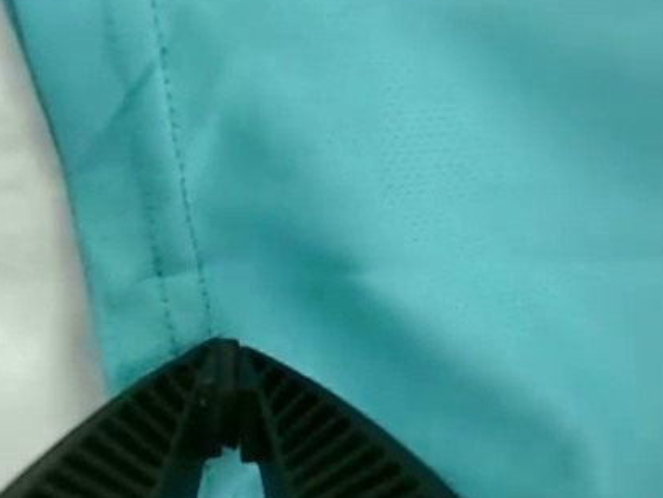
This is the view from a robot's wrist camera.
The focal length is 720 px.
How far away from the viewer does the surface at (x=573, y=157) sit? around 128 millimeters
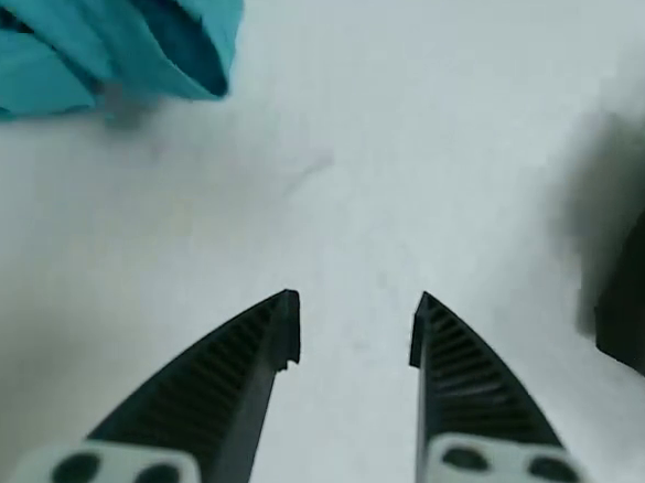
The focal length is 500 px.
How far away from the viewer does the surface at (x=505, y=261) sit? around 232 millimeters
